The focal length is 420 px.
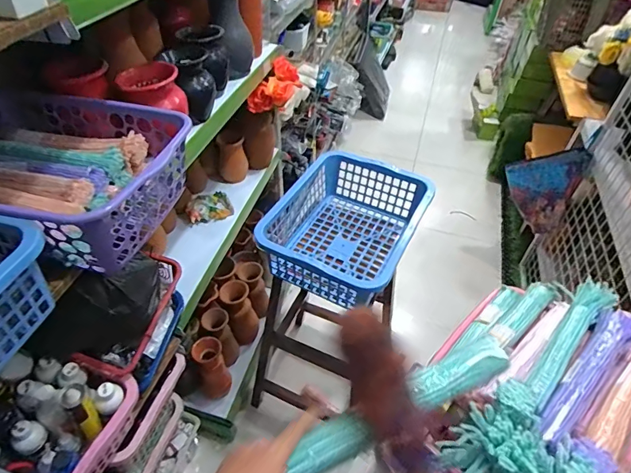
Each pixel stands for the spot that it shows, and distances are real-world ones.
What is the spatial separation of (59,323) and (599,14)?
2.541 metres

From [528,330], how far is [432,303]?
1.568 metres

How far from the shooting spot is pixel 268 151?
60.44 inches

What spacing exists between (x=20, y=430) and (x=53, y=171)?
47.3 centimetres

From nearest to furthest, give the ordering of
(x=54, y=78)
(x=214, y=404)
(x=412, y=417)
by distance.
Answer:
1. (x=412, y=417)
2. (x=54, y=78)
3. (x=214, y=404)

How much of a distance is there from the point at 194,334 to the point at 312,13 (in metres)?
1.515

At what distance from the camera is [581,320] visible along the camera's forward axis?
827 millimetres

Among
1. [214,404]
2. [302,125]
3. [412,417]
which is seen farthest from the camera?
[302,125]

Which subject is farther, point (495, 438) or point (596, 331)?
point (596, 331)

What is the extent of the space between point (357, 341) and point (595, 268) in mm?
1291

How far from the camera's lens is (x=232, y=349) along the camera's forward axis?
1484 mm

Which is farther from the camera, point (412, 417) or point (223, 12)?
point (223, 12)

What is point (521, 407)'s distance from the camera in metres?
0.625

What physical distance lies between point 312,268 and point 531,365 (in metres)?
0.434

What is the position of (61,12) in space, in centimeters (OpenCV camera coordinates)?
(-32.8, -28.9, 51.1)

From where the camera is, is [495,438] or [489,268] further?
[489,268]

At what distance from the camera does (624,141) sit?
4.701 ft

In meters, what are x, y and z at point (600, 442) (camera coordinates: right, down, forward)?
(0.426, 0.310, 0.674)

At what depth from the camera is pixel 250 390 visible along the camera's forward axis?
1480 mm

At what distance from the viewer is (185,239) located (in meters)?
1.277

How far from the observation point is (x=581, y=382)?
74.1 centimetres

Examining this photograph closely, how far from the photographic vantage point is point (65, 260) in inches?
24.16

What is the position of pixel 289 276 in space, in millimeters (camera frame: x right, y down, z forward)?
(-67, 98, 1018)
